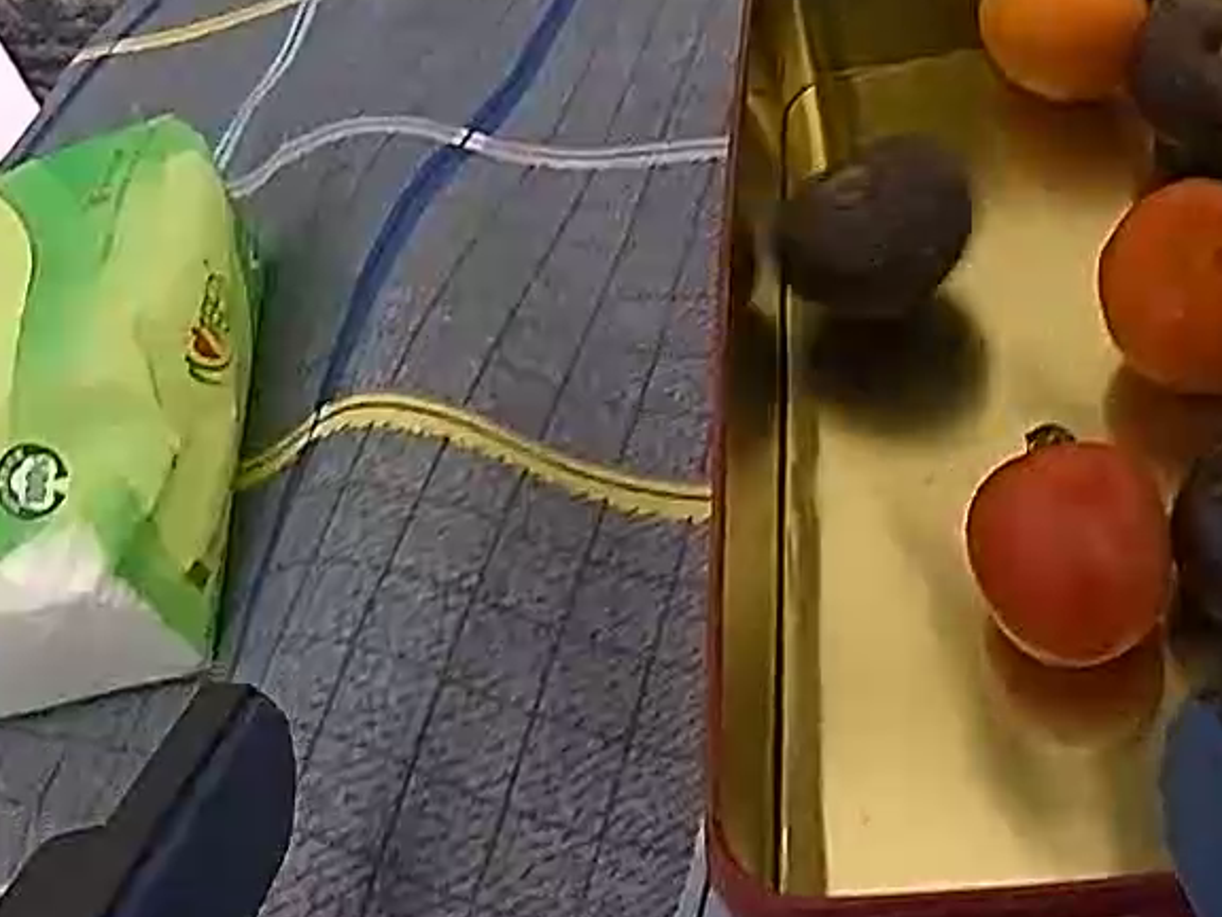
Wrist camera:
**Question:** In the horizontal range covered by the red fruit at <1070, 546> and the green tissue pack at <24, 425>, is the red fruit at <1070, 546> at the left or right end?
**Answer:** Right

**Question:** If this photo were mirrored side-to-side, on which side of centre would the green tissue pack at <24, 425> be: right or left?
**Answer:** Right

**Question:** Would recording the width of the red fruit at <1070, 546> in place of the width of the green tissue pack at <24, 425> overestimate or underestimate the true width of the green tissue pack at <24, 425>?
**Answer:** Underestimate

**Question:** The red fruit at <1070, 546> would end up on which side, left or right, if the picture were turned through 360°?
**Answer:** Right

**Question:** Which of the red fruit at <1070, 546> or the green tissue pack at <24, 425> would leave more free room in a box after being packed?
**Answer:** The red fruit

